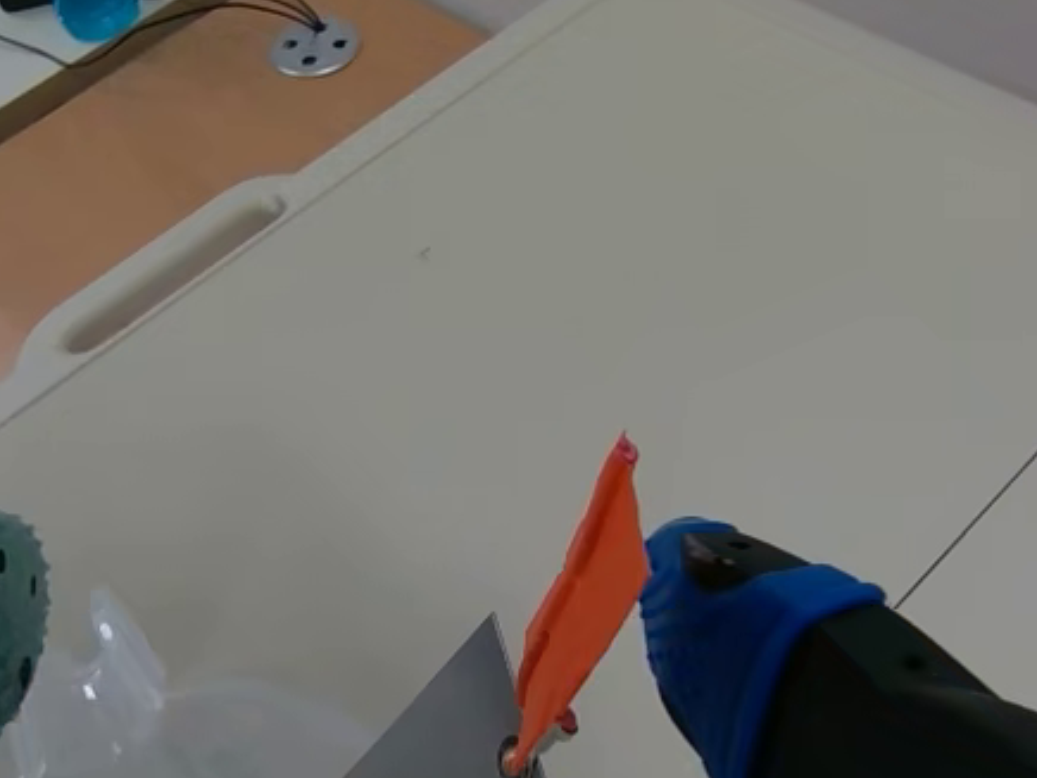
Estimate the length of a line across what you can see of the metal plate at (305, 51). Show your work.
Physical span ≈ 7.1 cm
Opposite edges: (271, 58), (357, 39)
Span in the image = √((357 - 271)² + (58 - 39)²) = 88 px
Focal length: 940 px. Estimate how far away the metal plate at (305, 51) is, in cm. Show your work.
Depth = focal length × physical span / span in the image = 940 × 7.1 / 88 = 75.8 cm
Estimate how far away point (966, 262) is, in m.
0.309
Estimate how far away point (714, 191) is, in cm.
33.9
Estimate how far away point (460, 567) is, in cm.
28.0
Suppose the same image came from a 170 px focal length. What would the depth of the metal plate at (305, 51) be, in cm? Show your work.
Depth = focal length × physical span / span in the image = 170 × 7.1 / 88 = 13.7 cm
